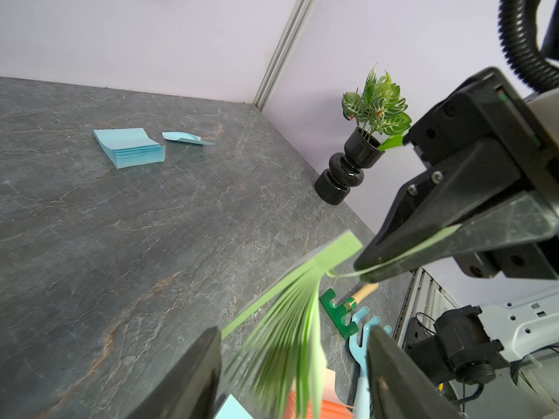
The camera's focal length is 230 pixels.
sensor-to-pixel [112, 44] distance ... 18 inches
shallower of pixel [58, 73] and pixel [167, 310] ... pixel [167, 310]
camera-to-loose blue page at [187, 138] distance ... 19 inches
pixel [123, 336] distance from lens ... 10 inches
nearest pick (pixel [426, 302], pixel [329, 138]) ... pixel [426, 302]
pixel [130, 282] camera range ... 11 inches
